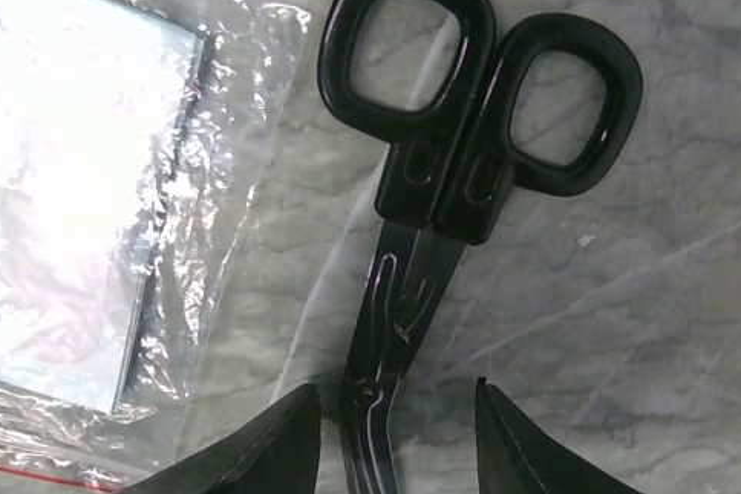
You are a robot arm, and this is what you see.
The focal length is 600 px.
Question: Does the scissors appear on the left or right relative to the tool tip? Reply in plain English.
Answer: Right, no doubt.

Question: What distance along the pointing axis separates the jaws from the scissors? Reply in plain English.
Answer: Approximately 2.1 cm.

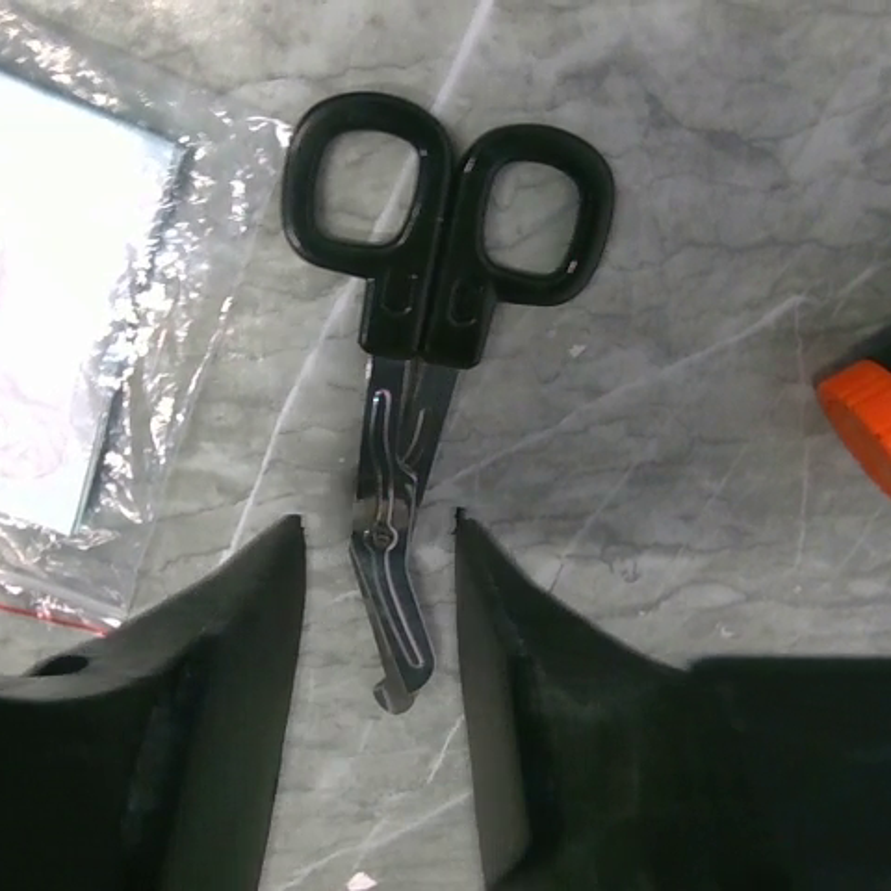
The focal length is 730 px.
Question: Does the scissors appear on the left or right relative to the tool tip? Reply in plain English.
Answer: Right, no doubt.

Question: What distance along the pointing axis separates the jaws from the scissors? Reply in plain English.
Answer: Approximately 3.4 cm.

